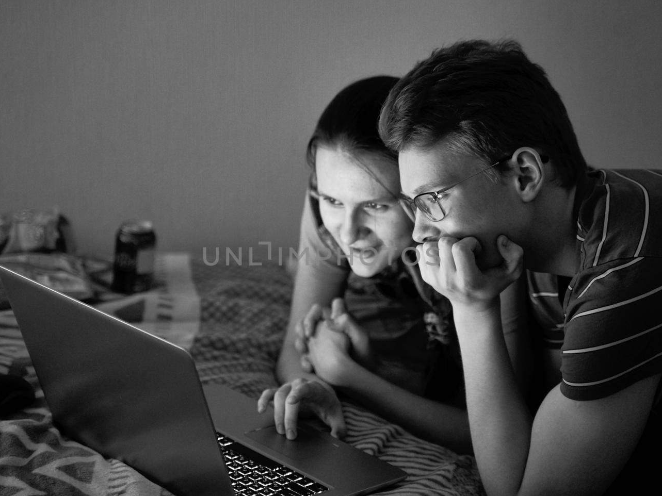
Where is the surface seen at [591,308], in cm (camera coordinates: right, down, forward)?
(28, 6, 76)

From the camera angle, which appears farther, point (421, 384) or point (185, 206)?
point (185, 206)

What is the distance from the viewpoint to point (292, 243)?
2.20 m

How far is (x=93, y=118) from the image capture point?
6.55 ft

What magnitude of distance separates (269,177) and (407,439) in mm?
1251

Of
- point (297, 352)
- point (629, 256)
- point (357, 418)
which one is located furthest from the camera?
point (297, 352)

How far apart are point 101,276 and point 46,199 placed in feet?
1.35

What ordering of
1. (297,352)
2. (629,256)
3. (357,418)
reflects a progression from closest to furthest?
(629,256) → (357,418) → (297,352)

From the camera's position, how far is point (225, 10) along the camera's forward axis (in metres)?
1.99

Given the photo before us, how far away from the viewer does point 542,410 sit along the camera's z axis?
813 mm

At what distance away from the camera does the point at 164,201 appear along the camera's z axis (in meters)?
2.10

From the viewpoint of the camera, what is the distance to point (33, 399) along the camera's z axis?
3.41ft

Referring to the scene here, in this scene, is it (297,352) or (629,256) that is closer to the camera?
(629,256)

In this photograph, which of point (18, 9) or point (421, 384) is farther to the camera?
point (18, 9)

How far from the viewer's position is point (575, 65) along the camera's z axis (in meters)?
1.93

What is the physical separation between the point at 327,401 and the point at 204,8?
1.34 meters

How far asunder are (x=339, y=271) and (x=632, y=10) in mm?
1135

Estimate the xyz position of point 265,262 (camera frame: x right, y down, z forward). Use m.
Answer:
(-0.18, 0.04, 1.93)

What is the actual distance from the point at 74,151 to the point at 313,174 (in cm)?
106

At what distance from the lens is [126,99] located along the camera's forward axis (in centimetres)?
200

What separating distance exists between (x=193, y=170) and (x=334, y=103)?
3.41 ft

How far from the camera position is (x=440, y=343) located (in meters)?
1.20

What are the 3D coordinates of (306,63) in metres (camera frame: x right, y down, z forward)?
(-0.07, -0.53, 2.05)
